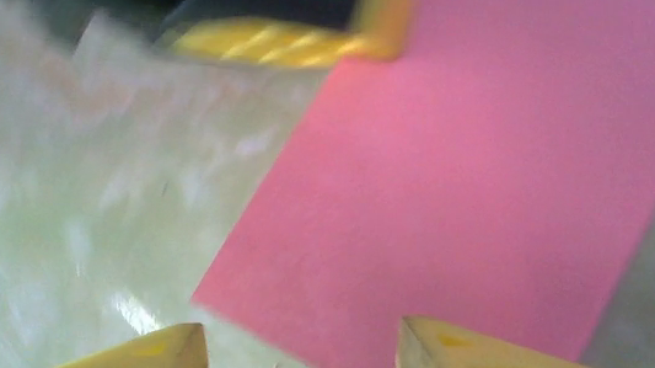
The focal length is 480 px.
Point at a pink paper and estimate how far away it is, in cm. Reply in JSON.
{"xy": [473, 184], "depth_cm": 14.9}
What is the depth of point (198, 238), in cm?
17.1
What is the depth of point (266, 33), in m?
0.103
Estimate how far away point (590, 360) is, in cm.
12.9
